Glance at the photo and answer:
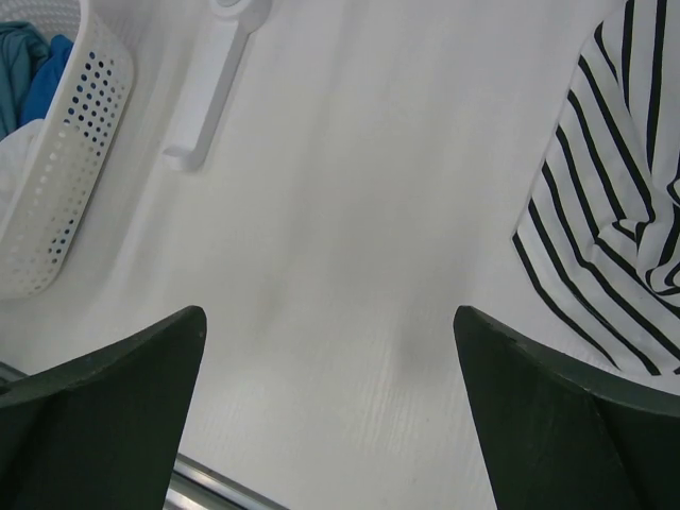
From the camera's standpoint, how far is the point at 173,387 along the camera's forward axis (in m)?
0.119

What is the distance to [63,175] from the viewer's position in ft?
1.326

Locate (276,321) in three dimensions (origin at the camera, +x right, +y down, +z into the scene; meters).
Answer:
(-0.054, 0.054, 0.359)

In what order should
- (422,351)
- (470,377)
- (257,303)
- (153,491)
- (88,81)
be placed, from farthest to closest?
(88,81), (257,303), (422,351), (470,377), (153,491)

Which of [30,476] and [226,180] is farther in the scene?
[226,180]

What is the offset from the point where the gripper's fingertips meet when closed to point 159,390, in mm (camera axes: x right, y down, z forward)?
(-44, 15, -39)

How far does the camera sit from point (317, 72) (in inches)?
15.47

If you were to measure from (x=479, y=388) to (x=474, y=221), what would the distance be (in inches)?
8.60

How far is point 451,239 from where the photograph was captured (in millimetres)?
326

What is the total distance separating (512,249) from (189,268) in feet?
0.943

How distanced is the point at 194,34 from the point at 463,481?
49.9 centimetres

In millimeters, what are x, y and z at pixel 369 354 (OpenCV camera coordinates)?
(23, 76, 330)

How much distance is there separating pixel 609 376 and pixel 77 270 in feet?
1.614

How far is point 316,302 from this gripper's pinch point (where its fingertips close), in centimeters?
20.4

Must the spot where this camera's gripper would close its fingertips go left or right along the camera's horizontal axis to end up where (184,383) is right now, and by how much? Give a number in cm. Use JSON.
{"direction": "left", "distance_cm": 4.4}

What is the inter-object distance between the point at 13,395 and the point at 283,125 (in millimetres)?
356

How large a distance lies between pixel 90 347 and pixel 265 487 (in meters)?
0.229

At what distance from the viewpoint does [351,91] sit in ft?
1.239

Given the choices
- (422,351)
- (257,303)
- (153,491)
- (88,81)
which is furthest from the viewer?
(88,81)

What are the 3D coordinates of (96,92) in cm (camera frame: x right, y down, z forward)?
(-24.5, -16.7, 41.4)

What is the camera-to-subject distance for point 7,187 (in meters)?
0.416

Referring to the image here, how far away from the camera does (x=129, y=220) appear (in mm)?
433

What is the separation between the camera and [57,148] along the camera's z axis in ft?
1.275

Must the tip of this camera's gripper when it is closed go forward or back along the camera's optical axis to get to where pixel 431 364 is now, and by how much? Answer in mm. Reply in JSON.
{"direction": "forward", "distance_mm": 165}

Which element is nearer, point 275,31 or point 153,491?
point 153,491

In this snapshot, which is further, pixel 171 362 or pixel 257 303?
pixel 257 303

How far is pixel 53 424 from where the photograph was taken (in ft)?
0.226
